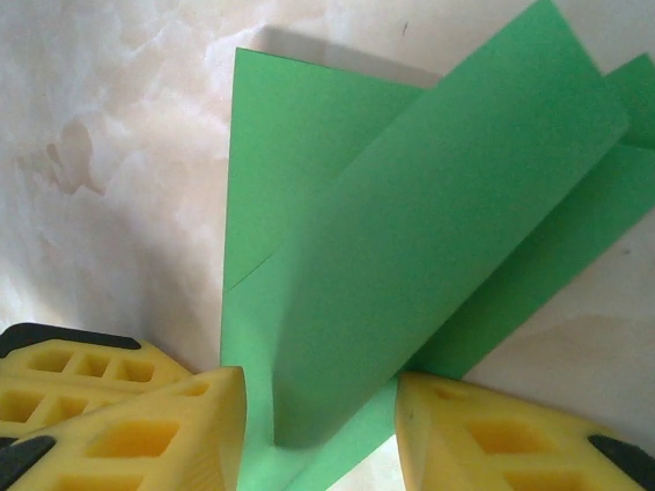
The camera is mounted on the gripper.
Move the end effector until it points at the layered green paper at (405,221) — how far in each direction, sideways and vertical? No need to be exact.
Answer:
Shift 1 cm to the right and 4 cm up.
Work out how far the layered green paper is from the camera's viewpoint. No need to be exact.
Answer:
It's about 7 cm away.
